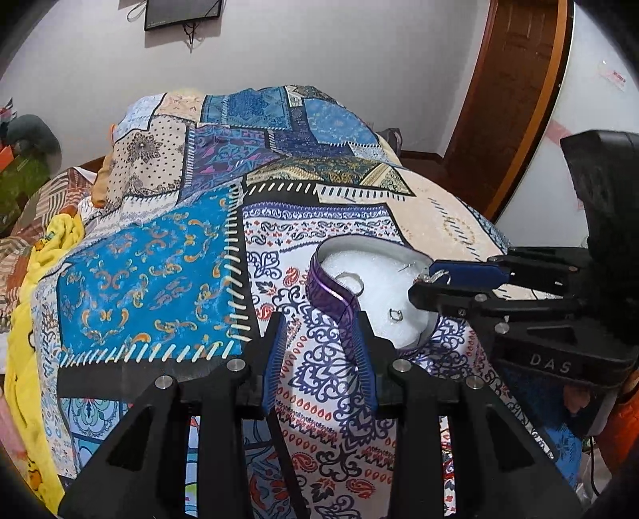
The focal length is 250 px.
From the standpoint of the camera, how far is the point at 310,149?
0.567m

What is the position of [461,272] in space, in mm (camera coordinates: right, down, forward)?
(97, 11, 149)

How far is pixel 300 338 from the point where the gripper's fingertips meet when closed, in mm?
45

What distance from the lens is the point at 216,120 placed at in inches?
21.48

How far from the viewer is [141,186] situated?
36.3cm

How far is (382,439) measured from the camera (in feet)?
0.379

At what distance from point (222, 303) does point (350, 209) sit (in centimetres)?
17.2

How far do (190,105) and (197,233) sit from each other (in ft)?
1.864

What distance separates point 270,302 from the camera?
182mm

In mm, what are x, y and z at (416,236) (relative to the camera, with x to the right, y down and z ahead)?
(111, -24, 269)

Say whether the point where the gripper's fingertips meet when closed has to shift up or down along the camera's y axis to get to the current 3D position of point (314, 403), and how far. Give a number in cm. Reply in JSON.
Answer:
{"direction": "down", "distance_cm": 5.7}

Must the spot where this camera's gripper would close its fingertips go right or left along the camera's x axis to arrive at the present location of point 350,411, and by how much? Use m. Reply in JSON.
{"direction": "right", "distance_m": 0.019}

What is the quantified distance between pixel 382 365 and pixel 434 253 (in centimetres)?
20.6

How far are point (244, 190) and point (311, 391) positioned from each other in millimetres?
213

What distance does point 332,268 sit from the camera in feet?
0.570

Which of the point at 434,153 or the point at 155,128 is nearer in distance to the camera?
the point at 155,128

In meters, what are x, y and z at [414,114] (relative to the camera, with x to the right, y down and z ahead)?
(0.751, -1.142, 1.623)

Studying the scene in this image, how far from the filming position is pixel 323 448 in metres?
0.117

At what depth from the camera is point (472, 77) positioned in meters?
1.316

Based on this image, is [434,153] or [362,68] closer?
[362,68]

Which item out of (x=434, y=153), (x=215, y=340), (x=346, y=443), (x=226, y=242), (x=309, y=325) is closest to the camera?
(x=346, y=443)

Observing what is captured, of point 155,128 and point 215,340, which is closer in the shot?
point 215,340

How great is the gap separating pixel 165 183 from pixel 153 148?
116 millimetres

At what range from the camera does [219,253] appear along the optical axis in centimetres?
19.8

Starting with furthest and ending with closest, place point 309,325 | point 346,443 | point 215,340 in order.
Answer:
point 309,325 → point 215,340 → point 346,443

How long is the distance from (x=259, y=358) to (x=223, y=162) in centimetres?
41.9

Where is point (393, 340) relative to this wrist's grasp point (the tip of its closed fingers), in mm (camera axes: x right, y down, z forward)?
(45, 16, 9)
